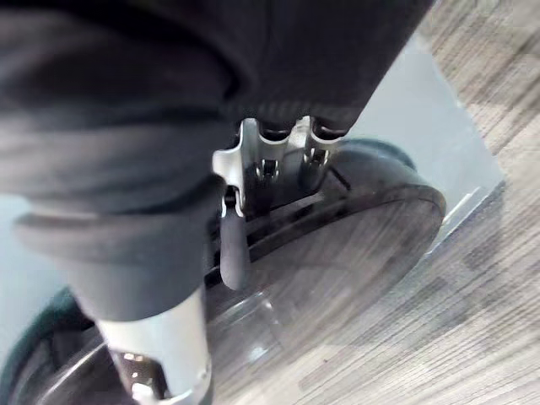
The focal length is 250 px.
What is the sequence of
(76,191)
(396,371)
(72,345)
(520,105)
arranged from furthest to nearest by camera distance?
(396,371), (520,105), (72,345), (76,191)

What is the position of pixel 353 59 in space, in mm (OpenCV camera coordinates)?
(22, -37, 61)

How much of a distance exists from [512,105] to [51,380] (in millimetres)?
708

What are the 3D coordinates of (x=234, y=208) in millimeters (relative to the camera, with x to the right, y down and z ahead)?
(-15, -2, 127)

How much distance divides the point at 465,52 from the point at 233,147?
0.633 metres

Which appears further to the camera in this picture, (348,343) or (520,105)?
(348,343)

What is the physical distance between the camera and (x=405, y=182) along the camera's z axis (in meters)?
0.204

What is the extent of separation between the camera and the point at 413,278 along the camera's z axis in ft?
1.884

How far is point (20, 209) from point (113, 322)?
10.5cm

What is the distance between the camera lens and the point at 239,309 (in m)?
0.243

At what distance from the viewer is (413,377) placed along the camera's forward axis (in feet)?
1.880

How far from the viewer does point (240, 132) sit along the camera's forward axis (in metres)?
0.113

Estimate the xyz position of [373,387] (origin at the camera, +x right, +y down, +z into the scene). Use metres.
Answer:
(0.277, 0.444, 0.642)

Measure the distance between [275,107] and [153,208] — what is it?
1.76 inches

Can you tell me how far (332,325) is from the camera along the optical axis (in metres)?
0.358

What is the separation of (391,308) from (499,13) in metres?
0.635

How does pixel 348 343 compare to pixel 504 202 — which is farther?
pixel 348 343

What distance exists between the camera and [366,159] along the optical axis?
0.203m

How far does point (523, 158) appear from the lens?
1.438 ft

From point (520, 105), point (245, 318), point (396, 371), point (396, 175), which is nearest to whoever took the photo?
point (396, 175)

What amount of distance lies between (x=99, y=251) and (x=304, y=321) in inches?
11.59

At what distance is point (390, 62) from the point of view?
65 millimetres

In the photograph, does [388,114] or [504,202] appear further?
[504,202]
